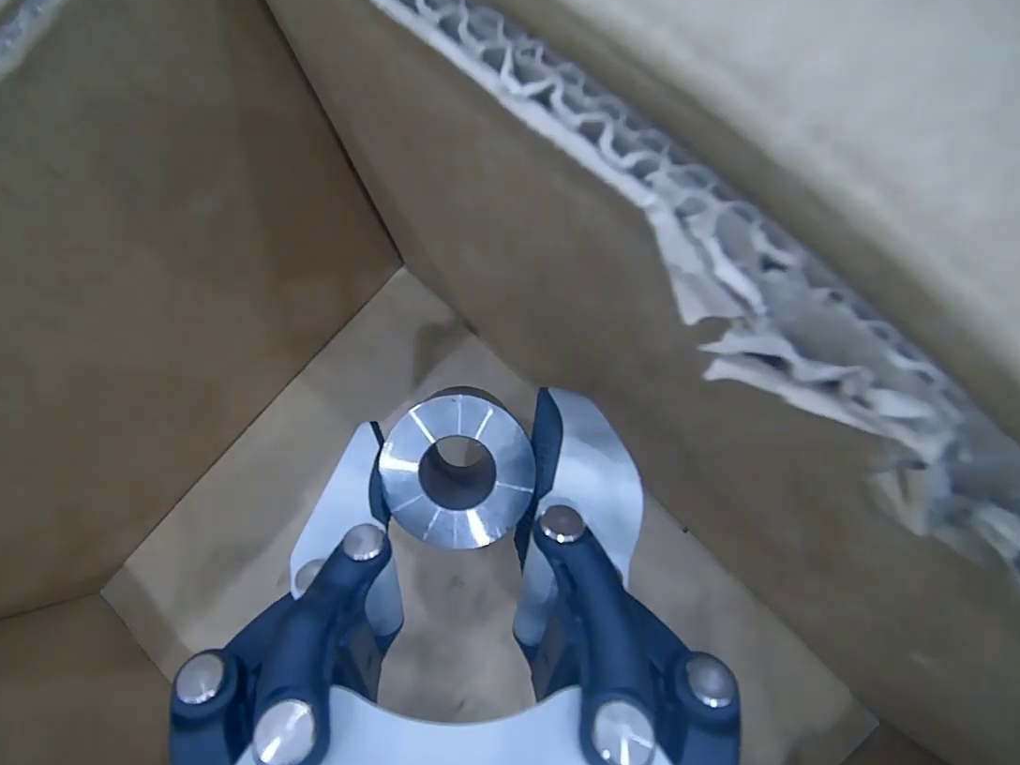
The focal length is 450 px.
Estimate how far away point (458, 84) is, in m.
0.064
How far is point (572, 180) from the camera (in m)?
0.062
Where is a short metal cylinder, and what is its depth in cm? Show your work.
Location: (427, 515)
Edges: (403, 415), (512, 529)
Apparent size = sqrt((512 - 403)**2 + (529 - 415)**2) = 158 px
Real size ~ 3.8 cm
Depth = focal length * real size / apparent size = 450 * 3.8 / 158 = 10.8 cm
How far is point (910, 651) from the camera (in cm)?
9.4
